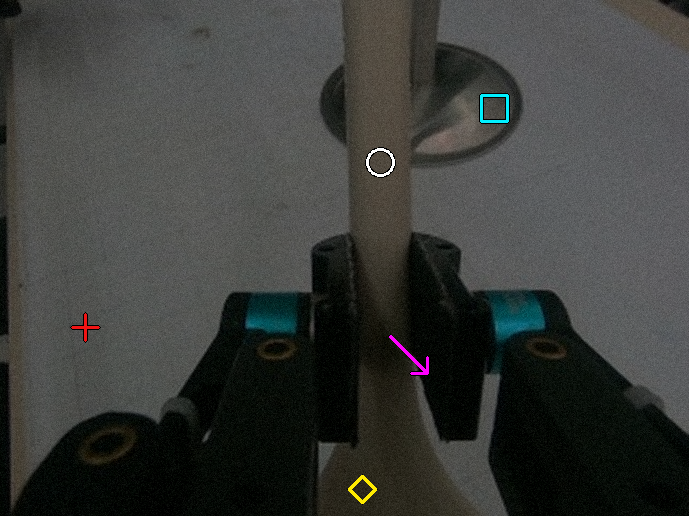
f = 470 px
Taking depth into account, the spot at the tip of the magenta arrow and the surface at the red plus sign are 0.228 m apart.
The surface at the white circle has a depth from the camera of 0.096 m.
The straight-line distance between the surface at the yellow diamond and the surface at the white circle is 0.077 m.
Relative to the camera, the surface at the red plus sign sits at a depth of 0.253 m.
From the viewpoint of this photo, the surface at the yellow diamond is 0.112 m away.
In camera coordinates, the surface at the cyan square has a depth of 0.330 m.
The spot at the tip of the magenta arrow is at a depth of 0.090 m.
